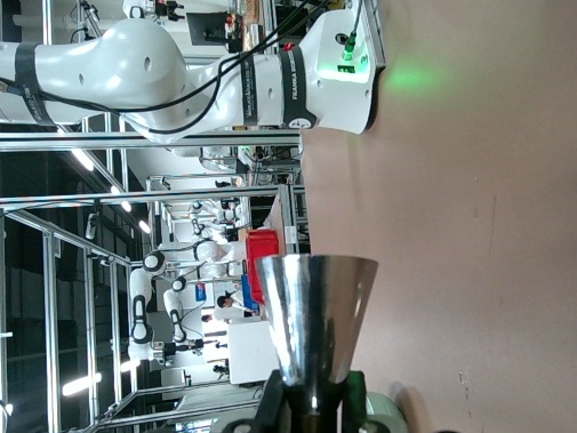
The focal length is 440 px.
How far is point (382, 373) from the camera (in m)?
0.792
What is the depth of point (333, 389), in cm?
13.5
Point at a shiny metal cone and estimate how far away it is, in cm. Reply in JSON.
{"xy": [315, 294], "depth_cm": 12.9}
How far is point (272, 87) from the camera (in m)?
0.674
